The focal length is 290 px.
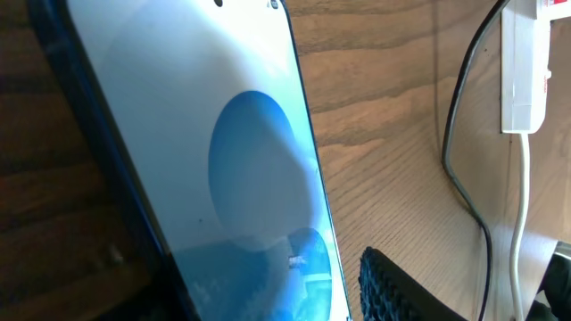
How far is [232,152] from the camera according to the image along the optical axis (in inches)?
3.51

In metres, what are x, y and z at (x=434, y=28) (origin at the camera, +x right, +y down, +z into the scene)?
(0.093, -0.084, 0.181)

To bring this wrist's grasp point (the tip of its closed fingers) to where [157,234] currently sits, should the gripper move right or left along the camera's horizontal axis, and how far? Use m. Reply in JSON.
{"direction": "left", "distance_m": 0.032}

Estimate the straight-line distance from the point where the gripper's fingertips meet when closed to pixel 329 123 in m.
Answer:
0.064

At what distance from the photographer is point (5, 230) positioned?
6.5 cm

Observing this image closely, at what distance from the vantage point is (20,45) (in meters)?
0.063

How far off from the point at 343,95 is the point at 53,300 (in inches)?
4.82

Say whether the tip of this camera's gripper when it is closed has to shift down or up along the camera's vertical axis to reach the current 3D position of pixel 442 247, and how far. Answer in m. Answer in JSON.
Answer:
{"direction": "down", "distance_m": 0.034}

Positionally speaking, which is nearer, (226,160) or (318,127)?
(226,160)

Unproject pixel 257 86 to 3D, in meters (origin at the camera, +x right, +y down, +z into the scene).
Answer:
(-0.010, -0.024, 0.094)

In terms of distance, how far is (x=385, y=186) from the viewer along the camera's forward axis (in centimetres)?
16.5

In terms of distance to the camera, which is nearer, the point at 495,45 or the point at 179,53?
the point at 179,53

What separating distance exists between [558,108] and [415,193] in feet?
1.645

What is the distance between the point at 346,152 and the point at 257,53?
0.066 metres

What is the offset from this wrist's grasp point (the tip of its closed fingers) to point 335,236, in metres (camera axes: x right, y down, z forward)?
(0.024, 0.003, 0.044)

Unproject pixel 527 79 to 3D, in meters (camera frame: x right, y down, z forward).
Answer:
(0.213, -0.072, 0.254)

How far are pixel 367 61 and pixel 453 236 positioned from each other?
17.8cm

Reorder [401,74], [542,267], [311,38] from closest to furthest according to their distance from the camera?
[311,38], [401,74], [542,267]

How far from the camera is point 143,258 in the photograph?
8.0cm

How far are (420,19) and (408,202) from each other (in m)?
0.111

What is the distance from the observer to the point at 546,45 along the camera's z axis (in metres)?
0.257

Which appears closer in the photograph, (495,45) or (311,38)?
(311,38)

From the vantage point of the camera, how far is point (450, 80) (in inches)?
8.01

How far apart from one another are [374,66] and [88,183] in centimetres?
13.0

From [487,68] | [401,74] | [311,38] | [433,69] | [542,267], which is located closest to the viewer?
[311,38]

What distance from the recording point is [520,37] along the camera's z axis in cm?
24.6

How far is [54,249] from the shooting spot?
0.071m
